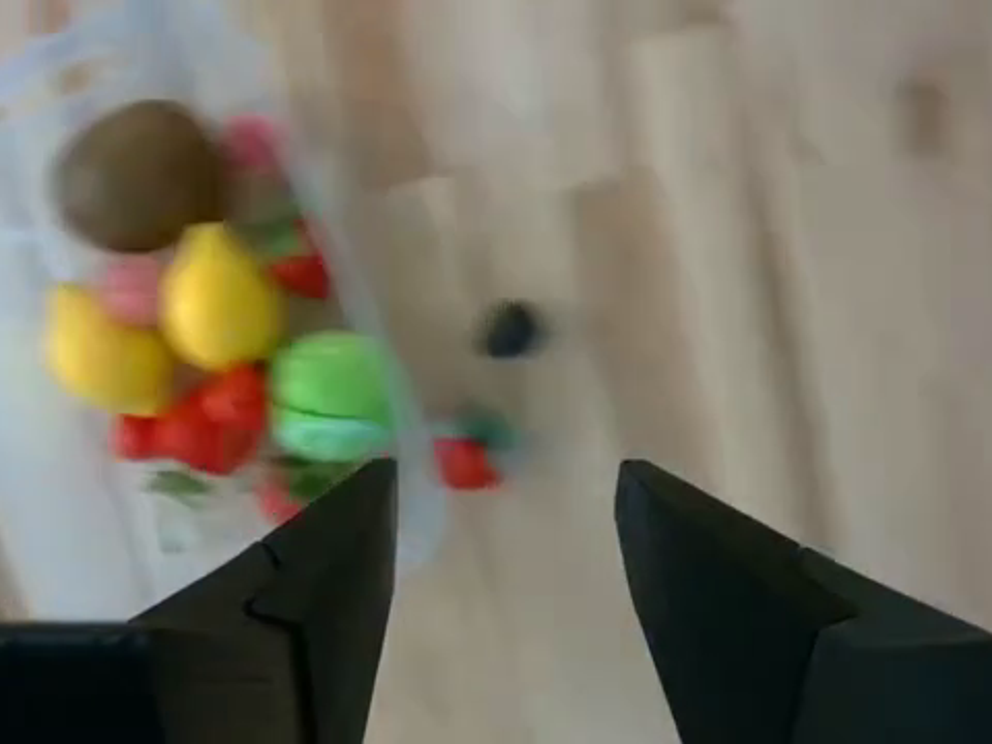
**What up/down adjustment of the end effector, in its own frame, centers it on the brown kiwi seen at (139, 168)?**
up: 0.045 metres

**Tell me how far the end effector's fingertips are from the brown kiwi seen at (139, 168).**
0.206 metres

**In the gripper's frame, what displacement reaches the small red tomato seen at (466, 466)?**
left: 0.008 metres, then down: 0.072 metres, then forward: 0.150 metres

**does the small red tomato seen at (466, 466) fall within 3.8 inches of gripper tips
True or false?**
false

